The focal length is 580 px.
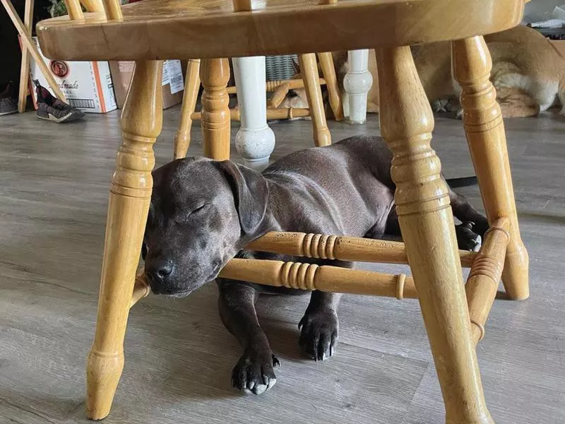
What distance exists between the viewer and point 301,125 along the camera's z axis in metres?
2.41

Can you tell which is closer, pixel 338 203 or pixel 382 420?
pixel 382 420

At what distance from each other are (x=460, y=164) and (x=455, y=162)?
25 mm

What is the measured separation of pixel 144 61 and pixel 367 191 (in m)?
0.73

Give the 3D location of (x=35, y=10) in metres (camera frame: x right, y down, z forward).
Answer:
(-1.38, -1.12, 3.23)

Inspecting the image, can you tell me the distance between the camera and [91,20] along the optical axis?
70 centimetres

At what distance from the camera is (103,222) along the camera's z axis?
152 centimetres

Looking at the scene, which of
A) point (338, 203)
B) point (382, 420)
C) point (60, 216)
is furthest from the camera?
point (60, 216)

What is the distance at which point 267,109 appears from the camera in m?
2.38

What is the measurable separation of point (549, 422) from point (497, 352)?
154mm

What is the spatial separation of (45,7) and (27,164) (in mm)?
1423

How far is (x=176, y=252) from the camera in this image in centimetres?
85

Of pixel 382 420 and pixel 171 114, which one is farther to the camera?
pixel 171 114

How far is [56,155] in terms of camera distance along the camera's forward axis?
7.30 ft

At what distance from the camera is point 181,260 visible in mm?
845

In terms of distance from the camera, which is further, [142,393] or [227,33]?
[142,393]

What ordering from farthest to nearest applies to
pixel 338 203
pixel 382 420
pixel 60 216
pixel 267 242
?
pixel 60 216, pixel 338 203, pixel 267 242, pixel 382 420

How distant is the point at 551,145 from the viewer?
187 centimetres

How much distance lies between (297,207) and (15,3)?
2.90 m

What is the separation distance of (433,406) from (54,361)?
606 mm

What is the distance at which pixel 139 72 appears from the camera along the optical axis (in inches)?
28.5

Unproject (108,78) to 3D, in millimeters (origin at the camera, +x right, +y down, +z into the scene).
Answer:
(-876, -670, 2916)

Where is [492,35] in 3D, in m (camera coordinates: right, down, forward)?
(0.89, -0.74, 2.44)
